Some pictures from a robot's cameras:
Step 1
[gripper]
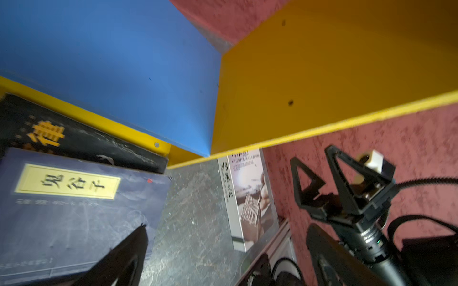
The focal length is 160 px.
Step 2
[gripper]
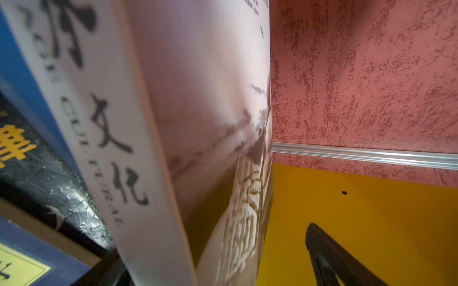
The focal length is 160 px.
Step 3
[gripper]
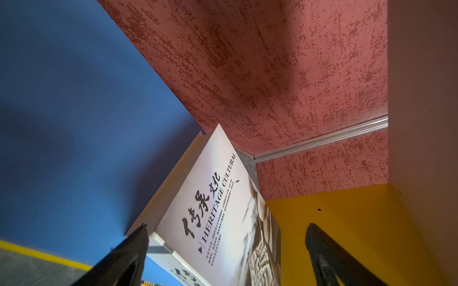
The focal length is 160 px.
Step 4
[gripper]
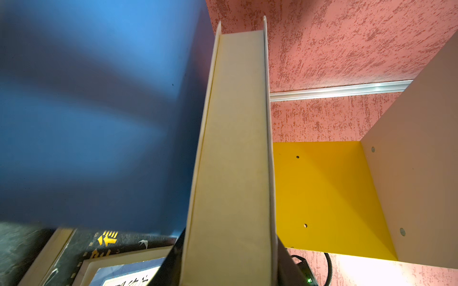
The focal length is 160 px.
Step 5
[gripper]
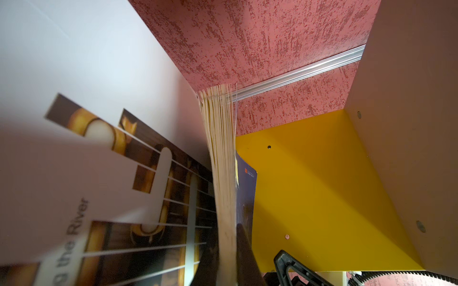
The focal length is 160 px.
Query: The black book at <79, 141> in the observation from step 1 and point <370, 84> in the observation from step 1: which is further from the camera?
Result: the black book at <79, 141> in the observation from step 1
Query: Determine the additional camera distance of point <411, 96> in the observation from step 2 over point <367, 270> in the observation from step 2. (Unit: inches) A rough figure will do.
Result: 12 inches
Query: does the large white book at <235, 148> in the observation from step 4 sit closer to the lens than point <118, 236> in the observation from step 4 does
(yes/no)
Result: yes
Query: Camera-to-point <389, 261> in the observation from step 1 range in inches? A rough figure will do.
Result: 8 inches
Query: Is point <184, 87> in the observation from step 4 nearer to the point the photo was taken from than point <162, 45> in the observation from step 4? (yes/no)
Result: no
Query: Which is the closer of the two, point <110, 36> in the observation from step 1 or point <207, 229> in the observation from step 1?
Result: point <110, 36> in the observation from step 1
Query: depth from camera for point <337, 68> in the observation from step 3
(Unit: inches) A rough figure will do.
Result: 14 inches
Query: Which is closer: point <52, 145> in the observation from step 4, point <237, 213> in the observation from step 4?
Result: point <52, 145> in the observation from step 4
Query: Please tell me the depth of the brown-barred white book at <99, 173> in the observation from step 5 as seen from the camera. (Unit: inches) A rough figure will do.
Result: 3 inches
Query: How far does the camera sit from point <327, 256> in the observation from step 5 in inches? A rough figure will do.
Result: 8 inches
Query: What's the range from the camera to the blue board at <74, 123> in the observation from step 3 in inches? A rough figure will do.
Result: 5 inches
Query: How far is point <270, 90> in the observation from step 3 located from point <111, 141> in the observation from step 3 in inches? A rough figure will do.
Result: 14 inches
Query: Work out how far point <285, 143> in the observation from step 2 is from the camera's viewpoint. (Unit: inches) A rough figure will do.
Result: 28 inches
